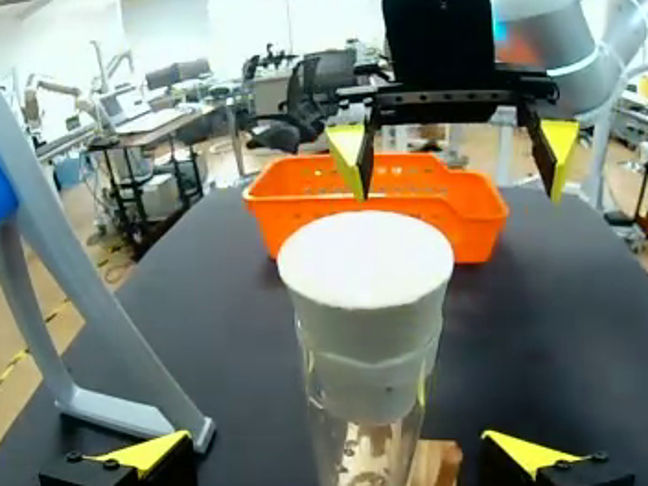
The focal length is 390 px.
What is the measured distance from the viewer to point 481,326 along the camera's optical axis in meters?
0.34

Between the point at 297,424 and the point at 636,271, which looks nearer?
the point at 297,424

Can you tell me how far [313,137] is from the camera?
90.21 inches

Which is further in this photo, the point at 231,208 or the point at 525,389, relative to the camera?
the point at 231,208

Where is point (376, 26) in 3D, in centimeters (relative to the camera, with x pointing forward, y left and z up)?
(446.4, -64.3, 281.4)

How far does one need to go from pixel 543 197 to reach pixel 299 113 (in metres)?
1.88

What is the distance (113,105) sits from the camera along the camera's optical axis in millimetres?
1855

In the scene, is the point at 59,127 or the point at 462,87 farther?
the point at 59,127

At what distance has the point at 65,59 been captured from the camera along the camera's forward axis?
4.08 metres

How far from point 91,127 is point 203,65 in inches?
106.04

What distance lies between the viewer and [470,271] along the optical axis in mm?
417

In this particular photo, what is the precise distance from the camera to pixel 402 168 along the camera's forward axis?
524 millimetres

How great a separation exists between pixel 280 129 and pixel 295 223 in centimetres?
176.5

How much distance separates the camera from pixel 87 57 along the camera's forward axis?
14.657 feet

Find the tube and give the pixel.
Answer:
[359, 440]

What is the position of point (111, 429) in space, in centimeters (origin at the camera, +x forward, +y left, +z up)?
(26.6, 18.2, -15.1)

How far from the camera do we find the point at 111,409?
0.27 meters

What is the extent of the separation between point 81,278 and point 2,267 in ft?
0.26
